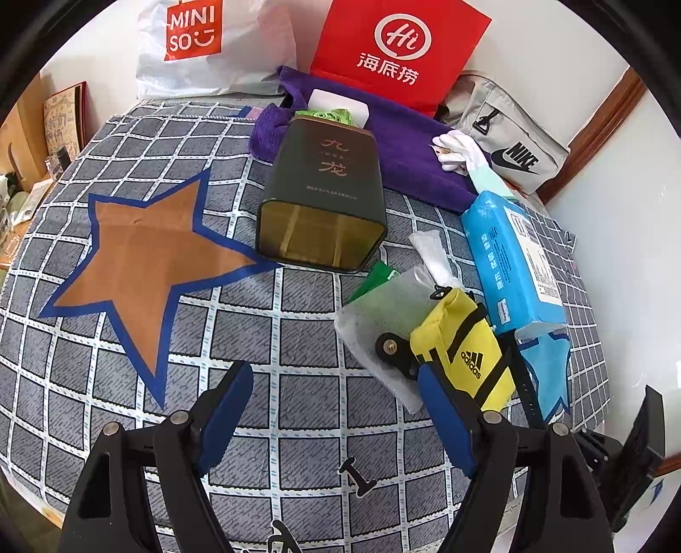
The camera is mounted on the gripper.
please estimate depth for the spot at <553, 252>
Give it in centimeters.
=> about 38.3 centimeters
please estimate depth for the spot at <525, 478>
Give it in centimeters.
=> about 16.3 centimeters
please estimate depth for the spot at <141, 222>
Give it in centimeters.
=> about 16.2 centimeters
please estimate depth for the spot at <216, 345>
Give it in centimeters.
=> about 14.7 centimeters
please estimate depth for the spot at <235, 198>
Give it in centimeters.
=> about 19.8 centimeters
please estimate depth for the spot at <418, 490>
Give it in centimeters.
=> about 14.3 centimeters
